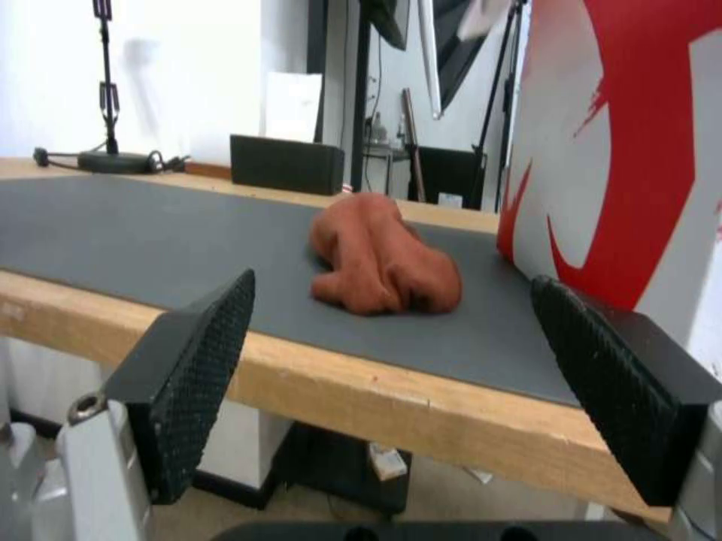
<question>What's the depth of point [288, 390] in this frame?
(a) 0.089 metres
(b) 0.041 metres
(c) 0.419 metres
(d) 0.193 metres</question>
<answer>d</answer>
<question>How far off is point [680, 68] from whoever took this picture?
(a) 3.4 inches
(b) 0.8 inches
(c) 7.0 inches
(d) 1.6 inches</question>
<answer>c</answer>
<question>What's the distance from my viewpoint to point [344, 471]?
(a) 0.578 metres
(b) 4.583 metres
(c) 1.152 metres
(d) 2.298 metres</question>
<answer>c</answer>
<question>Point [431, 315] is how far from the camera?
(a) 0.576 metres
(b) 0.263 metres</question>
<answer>b</answer>
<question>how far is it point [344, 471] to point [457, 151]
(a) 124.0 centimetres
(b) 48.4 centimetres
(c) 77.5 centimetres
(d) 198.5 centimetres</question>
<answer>d</answer>
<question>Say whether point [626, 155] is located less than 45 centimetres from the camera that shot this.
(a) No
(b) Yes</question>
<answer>b</answer>
